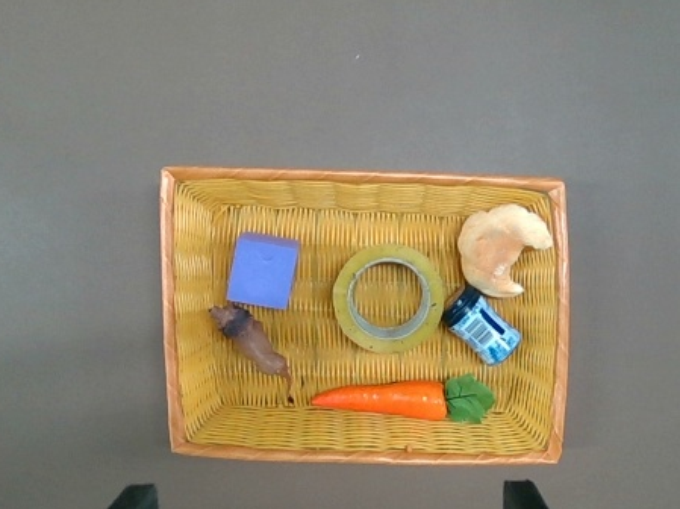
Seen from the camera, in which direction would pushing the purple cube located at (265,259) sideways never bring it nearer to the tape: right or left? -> left
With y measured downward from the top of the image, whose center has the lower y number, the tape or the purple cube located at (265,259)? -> the purple cube
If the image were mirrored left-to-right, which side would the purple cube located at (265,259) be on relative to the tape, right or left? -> right
